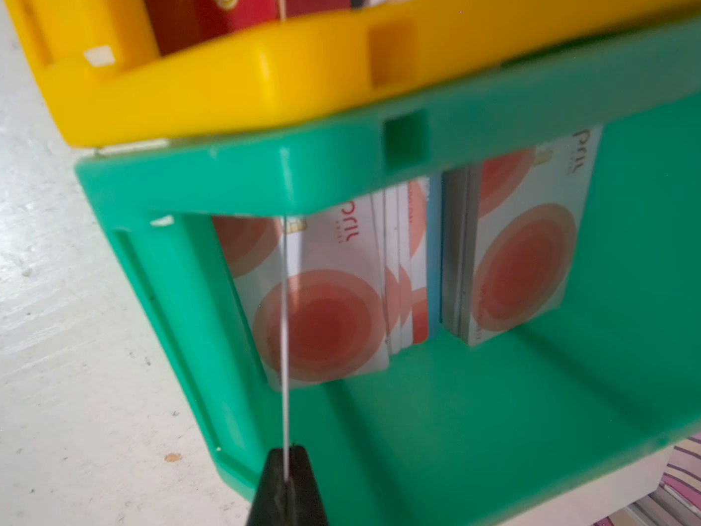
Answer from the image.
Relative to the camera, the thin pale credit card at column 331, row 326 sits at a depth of 0.138 m.
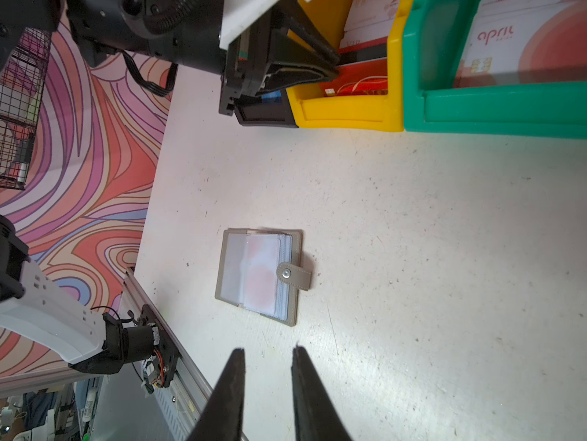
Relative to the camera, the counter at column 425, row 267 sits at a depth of 0.216 m.
